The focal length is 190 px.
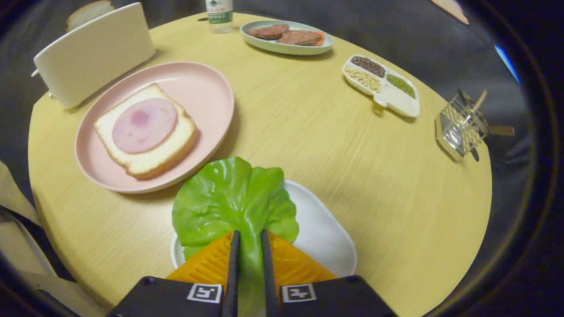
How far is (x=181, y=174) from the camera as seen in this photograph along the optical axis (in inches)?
5.89

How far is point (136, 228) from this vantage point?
0.14 meters

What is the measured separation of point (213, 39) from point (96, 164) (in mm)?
399

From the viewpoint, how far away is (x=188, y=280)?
71 mm

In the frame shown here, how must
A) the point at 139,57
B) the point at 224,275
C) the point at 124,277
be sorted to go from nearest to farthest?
the point at 224,275 → the point at 124,277 → the point at 139,57

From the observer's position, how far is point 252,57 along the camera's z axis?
310mm

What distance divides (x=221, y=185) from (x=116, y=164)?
5.19 inches

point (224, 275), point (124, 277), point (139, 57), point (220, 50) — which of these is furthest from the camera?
point (220, 50)

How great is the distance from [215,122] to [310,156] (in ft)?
0.38

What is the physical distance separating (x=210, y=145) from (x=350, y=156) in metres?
0.16

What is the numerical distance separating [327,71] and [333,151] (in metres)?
0.19

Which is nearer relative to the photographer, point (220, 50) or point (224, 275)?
point (224, 275)

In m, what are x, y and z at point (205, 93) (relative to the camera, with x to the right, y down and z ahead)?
(-0.096, -0.097, 0.222)

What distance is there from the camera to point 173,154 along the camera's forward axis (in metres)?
0.16

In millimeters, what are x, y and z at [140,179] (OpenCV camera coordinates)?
(-140, 25, 154)

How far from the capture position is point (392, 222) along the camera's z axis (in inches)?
7.48

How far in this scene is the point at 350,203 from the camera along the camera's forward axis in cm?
19.7

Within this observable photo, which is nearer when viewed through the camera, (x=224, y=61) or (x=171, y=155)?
(x=171, y=155)

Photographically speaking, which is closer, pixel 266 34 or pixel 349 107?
pixel 349 107

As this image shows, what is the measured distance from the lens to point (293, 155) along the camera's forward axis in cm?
21.7

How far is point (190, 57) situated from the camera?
0.30 meters

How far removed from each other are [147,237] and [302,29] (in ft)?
1.85

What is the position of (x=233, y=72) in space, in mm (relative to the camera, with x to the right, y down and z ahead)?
(-76, -165, 284)
